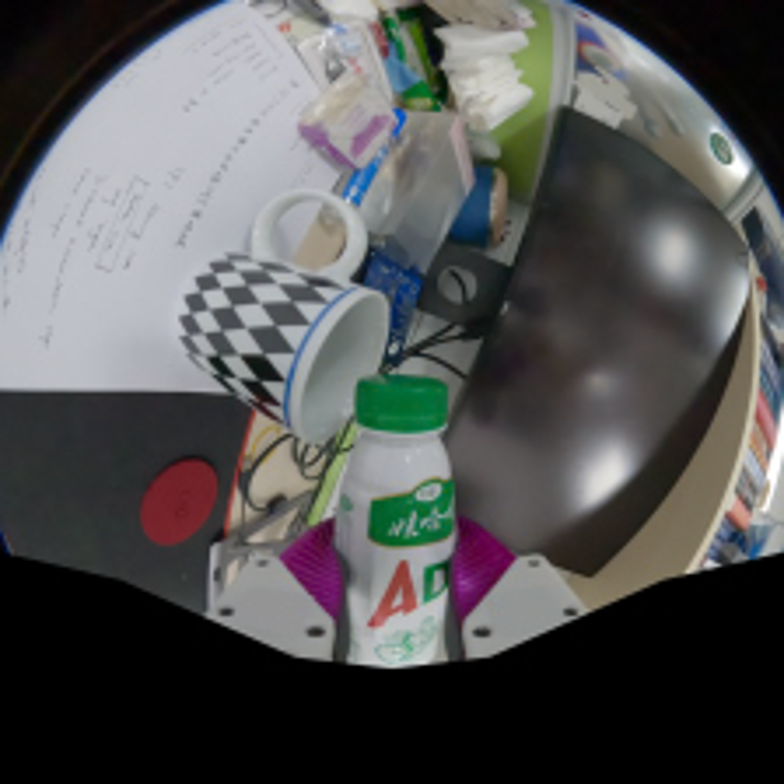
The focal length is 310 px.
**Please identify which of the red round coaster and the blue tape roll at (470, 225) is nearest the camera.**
The nearer one is the red round coaster.

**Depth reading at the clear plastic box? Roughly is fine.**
Its depth is about 0.21 metres.

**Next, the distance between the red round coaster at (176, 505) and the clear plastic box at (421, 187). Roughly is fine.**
The distance is about 0.33 metres.

